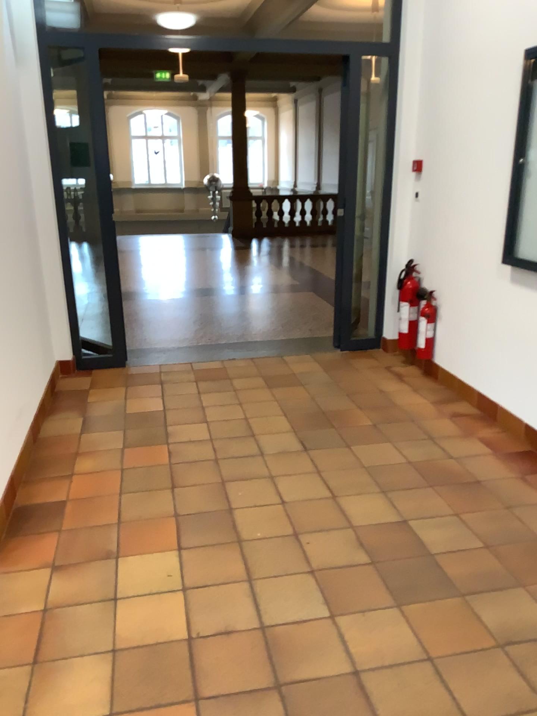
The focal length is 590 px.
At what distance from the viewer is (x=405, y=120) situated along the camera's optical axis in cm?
451

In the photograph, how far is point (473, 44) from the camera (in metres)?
3.60

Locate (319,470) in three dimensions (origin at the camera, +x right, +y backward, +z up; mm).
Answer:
(271, -3094, -629)

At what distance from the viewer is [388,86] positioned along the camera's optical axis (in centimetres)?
449

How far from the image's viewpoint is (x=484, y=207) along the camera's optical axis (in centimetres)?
361

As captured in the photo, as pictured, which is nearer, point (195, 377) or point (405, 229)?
point (195, 377)

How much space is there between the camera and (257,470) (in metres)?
3.09

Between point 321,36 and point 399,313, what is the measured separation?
2.13 meters

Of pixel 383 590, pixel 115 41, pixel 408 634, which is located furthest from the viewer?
pixel 115 41

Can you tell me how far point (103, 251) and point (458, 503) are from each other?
9.98 ft

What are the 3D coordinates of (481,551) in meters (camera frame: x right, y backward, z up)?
(0.88, -2.44, -0.83)

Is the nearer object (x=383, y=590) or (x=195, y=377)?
(x=383, y=590)

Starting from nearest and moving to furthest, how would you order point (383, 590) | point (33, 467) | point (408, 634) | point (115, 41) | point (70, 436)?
point (408, 634) < point (383, 590) < point (33, 467) < point (70, 436) < point (115, 41)

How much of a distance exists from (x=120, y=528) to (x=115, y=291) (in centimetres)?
242

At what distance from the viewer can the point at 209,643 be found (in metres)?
1.96

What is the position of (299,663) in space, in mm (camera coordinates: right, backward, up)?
(102, -1888, -1003)

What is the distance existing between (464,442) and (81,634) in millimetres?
2294

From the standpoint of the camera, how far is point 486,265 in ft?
11.8

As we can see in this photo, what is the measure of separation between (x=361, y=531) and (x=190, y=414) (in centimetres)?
156

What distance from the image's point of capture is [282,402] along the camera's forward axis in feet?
13.0

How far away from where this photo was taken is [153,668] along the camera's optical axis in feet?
6.11

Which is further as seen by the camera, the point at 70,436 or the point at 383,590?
the point at 70,436

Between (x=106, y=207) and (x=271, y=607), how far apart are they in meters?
3.21
